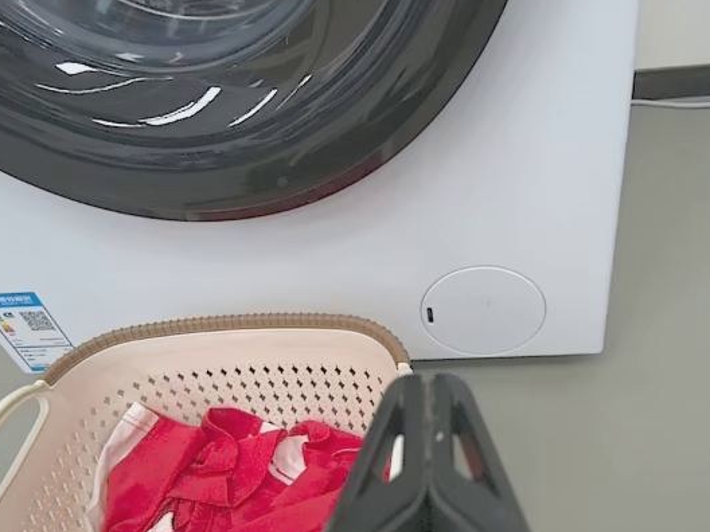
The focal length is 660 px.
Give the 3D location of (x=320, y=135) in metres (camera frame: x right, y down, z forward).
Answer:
(-0.021, -0.083, 0.449)

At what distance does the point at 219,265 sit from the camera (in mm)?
573

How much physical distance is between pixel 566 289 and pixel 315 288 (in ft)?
0.691

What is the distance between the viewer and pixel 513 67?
444 mm

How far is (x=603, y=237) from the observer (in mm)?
511

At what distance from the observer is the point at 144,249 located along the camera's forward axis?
1.872 feet

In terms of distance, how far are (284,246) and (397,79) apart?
0.184 m

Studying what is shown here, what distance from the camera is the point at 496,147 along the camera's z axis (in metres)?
0.478

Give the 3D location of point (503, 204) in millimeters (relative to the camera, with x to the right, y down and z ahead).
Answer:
(113, -45, 507)

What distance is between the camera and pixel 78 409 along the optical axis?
54.9 cm

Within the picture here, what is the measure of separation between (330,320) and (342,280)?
7.9cm

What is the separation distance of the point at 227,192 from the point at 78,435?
23.4cm

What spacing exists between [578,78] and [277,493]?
1.232 ft

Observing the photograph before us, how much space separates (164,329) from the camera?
1.801ft

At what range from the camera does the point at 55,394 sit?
533 mm

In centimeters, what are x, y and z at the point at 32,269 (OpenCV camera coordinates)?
(-27.0, 0.5, 59.8)

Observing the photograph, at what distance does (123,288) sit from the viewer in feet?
1.969

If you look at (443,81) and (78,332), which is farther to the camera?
(78,332)

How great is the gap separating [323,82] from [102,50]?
16.3 centimetres
